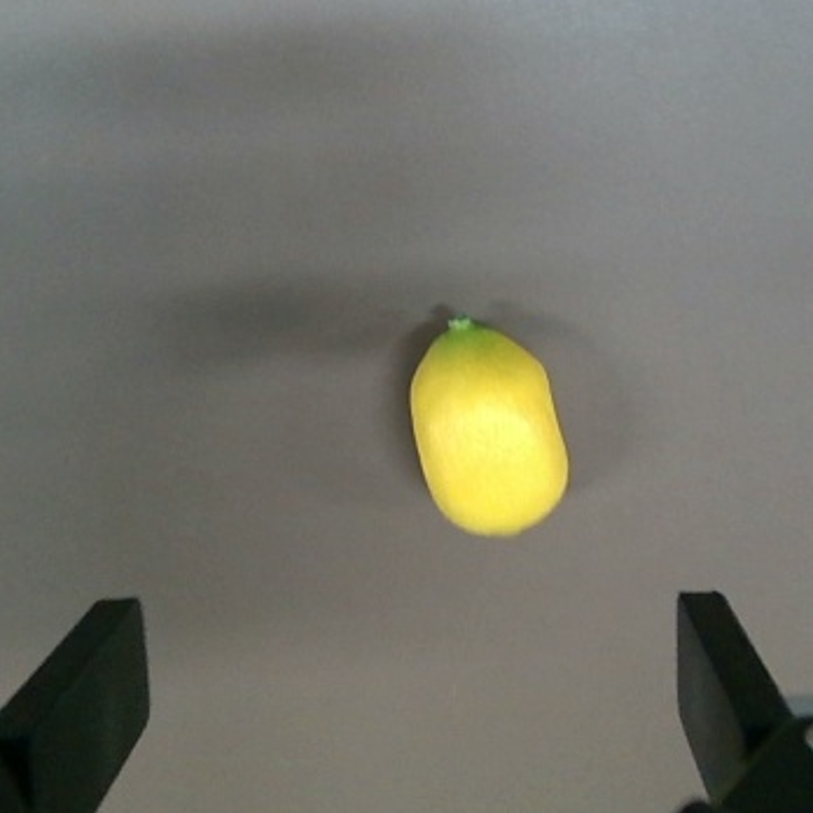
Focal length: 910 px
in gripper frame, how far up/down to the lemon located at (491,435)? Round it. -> 2 centimeters down.
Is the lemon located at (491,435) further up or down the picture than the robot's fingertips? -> Up.
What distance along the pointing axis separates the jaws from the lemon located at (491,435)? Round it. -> 18 centimeters.
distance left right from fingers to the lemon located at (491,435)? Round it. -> 2 centimeters right.
